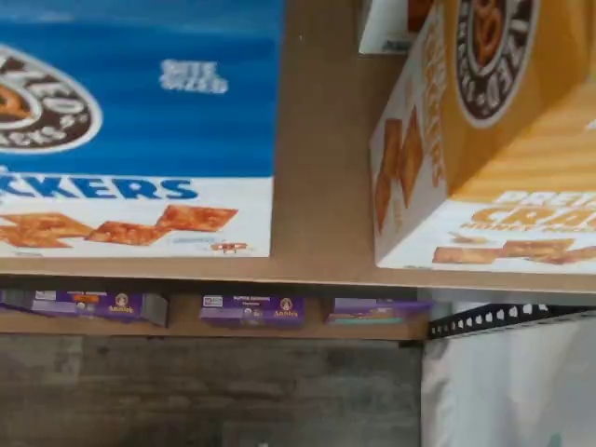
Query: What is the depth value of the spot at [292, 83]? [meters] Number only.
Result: 0.329
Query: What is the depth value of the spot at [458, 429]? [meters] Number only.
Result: 0.930
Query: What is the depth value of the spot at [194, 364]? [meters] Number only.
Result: 1.001
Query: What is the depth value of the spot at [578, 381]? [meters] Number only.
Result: 0.716
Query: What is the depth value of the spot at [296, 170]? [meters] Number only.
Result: 0.318
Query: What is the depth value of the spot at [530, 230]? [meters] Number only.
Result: 0.210
